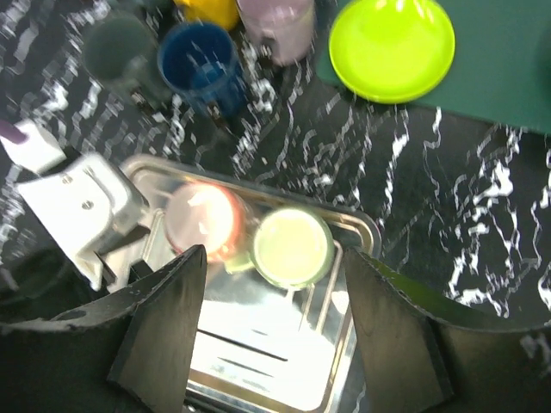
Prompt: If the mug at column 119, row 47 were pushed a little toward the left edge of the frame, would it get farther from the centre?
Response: yes

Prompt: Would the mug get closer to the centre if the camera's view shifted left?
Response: yes

